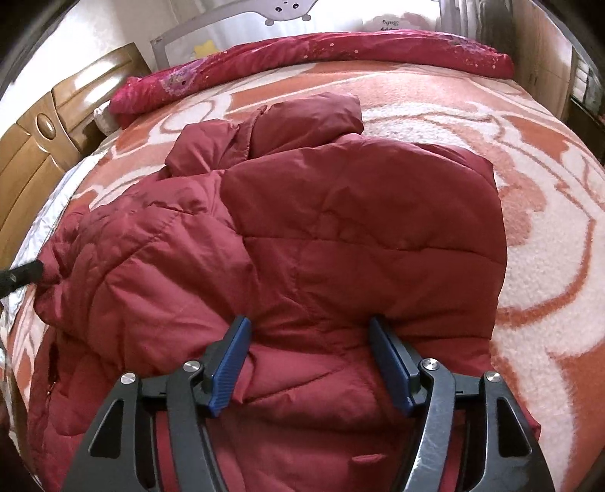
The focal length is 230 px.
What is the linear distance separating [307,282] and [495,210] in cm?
11.4

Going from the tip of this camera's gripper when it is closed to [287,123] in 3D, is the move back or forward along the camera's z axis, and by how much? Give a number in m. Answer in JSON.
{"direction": "forward", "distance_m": 0.074}

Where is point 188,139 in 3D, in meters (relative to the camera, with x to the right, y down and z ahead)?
(-0.155, -0.157, 0.246)

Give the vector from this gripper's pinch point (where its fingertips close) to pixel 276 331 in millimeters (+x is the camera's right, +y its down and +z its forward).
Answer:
(-16, -1, -18)

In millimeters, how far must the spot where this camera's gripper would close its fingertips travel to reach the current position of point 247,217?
73

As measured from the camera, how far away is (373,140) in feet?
0.41

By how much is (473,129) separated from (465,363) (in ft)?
1.11

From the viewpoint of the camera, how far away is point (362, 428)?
0.256 feet

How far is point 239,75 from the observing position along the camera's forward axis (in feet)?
1.97

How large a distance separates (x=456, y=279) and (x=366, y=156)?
3.27 inches

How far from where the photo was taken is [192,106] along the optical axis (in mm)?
521

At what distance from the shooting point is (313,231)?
12.5 cm

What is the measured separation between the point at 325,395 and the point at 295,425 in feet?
0.07

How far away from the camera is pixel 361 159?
12.3cm

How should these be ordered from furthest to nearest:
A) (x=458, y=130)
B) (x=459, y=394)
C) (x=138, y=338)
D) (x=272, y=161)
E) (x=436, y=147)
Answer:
1. (x=458, y=130)
2. (x=272, y=161)
3. (x=436, y=147)
4. (x=138, y=338)
5. (x=459, y=394)

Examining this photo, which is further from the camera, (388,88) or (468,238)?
(388,88)

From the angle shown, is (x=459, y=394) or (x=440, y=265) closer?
(x=459, y=394)

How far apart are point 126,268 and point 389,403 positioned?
0.486 ft

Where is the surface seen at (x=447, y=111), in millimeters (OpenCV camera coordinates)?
(230, -245, 273)

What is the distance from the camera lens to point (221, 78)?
606 millimetres

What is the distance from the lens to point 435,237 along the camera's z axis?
0.339ft

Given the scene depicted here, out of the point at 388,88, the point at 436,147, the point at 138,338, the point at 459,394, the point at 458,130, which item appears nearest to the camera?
the point at 459,394

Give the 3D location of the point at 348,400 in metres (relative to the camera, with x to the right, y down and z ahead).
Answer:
(0.017, 0.058, 0.082)

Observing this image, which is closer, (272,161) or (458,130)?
(272,161)

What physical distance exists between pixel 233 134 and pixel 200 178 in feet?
0.40

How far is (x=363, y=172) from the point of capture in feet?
0.40

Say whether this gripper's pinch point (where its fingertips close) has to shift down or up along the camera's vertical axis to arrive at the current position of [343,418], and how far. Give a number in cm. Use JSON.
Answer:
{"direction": "down", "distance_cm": 2.9}
